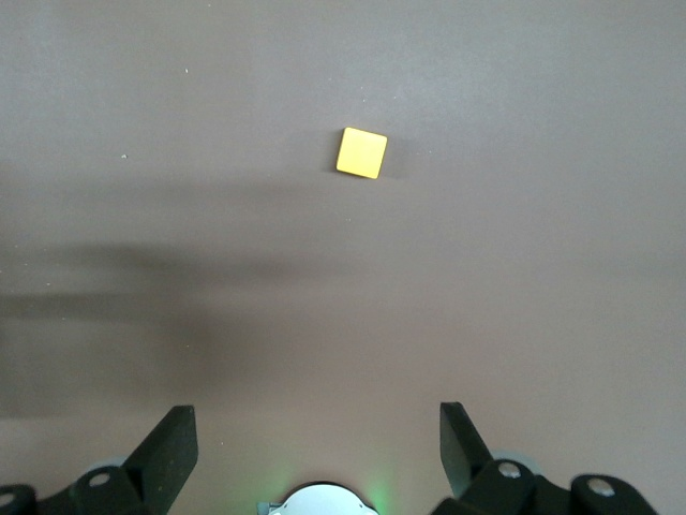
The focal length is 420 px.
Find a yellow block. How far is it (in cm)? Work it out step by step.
Location: (360, 155)
Endpoints: (339, 147), (382, 158)
Apparent size = sqrt((382 - 339)**2 + (158 - 147)**2) = 44 px
Actual size ~ 5.2 cm
Depth = focal length * actual size / apparent size = 420 * 5.2 / 44 = 49.6 cm
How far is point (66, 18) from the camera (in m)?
0.483
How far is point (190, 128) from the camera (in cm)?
52.1
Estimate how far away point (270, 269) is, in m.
0.576
